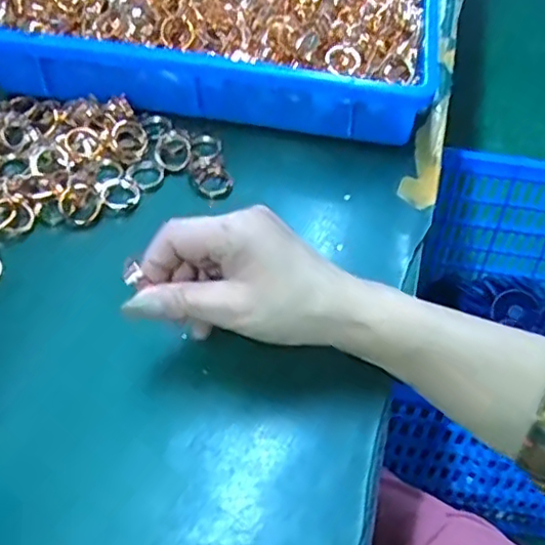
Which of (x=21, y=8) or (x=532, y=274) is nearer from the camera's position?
(x=21, y=8)

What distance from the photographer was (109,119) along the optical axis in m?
0.505

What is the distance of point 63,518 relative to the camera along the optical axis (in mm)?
384

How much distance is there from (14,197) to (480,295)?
92.1cm

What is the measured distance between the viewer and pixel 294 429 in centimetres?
37.2

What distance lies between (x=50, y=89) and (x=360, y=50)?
24.9 centimetres

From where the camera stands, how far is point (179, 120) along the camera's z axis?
20.48 inches

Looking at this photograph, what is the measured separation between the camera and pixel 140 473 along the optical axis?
0.395 m

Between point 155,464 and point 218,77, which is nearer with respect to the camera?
point 155,464

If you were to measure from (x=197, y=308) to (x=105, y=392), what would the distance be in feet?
0.376

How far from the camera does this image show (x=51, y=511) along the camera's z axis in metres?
0.386

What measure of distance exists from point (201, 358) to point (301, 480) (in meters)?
0.103

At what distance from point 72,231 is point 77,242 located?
0.034 feet

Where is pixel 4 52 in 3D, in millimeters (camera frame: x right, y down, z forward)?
(-202, -168, 504)

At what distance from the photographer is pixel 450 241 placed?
1.141m

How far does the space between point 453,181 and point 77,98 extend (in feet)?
2.136

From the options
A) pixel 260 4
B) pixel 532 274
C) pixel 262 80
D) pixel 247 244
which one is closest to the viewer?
pixel 247 244

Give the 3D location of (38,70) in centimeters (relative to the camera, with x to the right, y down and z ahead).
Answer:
(-18.0, -15.8, 51.2)

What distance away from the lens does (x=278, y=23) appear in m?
0.509

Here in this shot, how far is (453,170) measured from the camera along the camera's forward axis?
3.153 feet

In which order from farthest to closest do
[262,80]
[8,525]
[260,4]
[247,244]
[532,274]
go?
[532,274] → [260,4] → [262,80] → [8,525] → [247,244]

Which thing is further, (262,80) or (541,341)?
(262,80)

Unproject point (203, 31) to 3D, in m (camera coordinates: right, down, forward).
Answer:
(-0.054, -0.190, 0.503)
